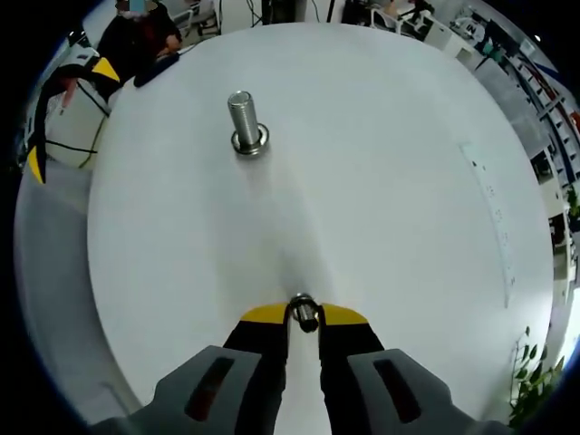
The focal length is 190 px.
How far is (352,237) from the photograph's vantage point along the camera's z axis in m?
0.163

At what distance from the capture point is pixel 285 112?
0.633 feet

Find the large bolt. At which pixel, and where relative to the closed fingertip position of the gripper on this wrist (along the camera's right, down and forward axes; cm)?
(246, 122), offset (-4.4, -13.9, 0.7)

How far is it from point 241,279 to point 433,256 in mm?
190

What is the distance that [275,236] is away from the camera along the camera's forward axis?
160 mm

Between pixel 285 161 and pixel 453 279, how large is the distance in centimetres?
22.5

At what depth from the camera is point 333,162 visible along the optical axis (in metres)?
0.179

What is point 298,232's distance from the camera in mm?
162

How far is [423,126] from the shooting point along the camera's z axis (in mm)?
205

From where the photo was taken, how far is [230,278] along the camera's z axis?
0.493 feet

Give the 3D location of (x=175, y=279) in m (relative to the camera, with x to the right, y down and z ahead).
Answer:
(-0.112, 0.053, 0.146)

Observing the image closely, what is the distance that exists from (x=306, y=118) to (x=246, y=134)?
8.2 cm

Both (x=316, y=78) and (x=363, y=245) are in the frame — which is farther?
(x=316, y=78)

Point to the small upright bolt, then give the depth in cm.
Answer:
[305,313], 12.0 cm

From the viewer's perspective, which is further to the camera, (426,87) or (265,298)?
(426,87)

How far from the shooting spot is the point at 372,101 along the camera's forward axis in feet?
0.679

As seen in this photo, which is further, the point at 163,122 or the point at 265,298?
the point at 163,122

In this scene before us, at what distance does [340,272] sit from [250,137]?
138mm

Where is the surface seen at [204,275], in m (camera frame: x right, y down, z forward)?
(-0.080, 0.046, 0.150)
